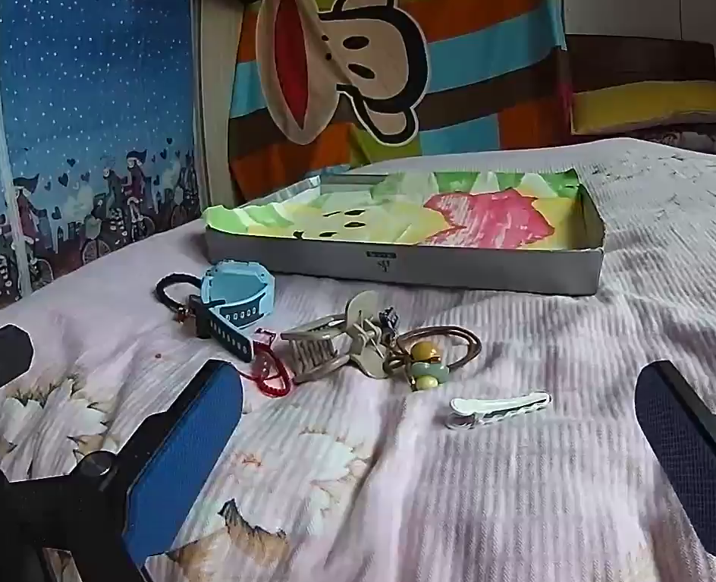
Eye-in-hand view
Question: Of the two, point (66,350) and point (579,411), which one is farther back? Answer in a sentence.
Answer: Of the pair point (66,350) and point (579,411), the one farther out is point (66,350).

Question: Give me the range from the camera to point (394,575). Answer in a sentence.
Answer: From where the picture was taken, point (394,575) is about 5.7 inches away.

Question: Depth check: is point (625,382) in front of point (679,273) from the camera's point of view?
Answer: yes

